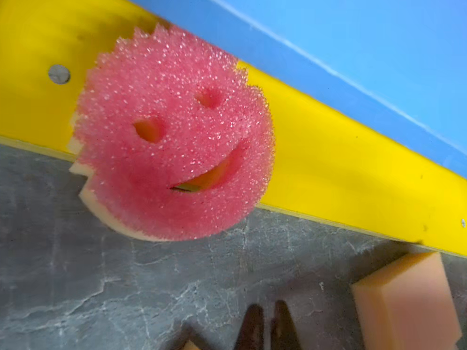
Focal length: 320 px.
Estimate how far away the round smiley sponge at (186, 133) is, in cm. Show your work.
Real size: about 9.7 cm
Edge pixels: (73, 130), (273, 136)
Size in the image = sqrt((273 - 73)^2 + (136 - 130)^2) = 200 px
Distance from the camera = focal length * real size / size in the image = 320 * 9.7 / 200 = 15.5 cm
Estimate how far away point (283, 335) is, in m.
0.078
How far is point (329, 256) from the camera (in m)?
0.256
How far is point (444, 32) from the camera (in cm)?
13.1
